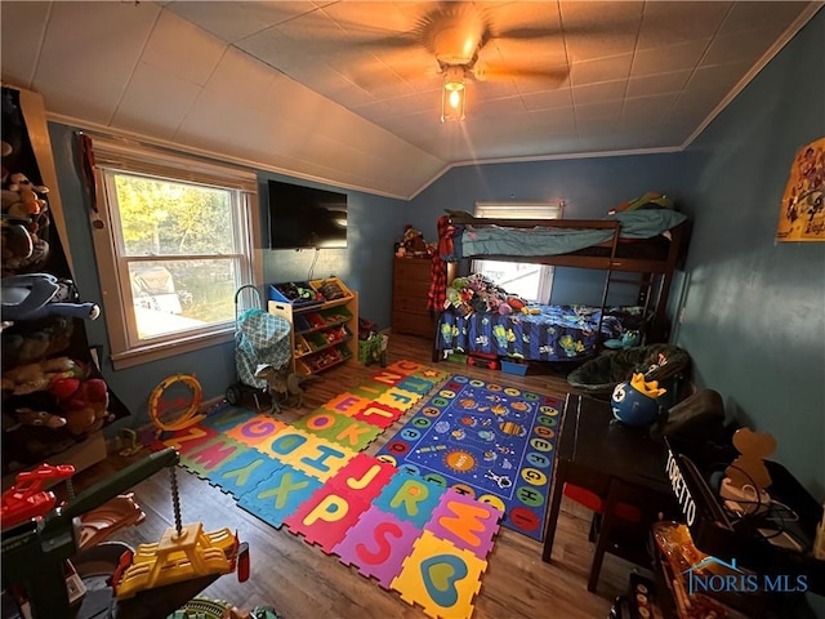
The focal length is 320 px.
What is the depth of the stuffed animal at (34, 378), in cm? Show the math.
Endpoints: (1, 386), (75, 367)
True span ≈ 36.6 cm
Span in pixels = √((75 − 1)² + (386 − 367)²) = 76 px
Distance from the camera = focal length × true span / span in pixels = 320 × 36.6 / 76 = 154.1 cm
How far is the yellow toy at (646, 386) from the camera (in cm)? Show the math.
Endpoints: (632, 375), (665, 393)
True span ≈ 17.1 cm
Span in pixels = √((665 − 632)² + (393 − 375)²) = 38 px
Distance from the camera = focal length × true span / span in pixels = 320 × 17.1 / 38 = 144.0 cm
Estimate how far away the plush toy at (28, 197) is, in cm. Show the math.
Endpoints: (2, 192), (48, 192)
True span ≈ 21.6 cm
Span in pixels = 48 − 2 = 46 px
Distance from the camera = focal length × true span / span in pixels = 320 × 21.6 / 46 = 150.3 cm
